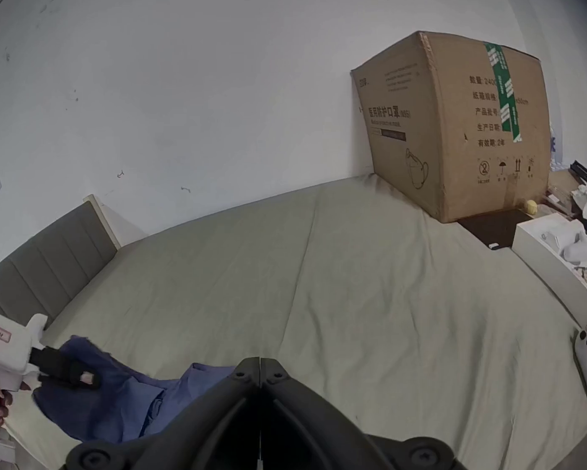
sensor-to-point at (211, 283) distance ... 22.8in
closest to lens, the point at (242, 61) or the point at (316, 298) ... The point at (316, 298)
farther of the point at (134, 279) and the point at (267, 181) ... The point at (267, 181)
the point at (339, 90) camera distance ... 37.7in
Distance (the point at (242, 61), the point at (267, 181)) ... 23.0in
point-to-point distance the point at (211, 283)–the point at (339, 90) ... 38.1in
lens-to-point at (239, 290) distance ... 20.7in
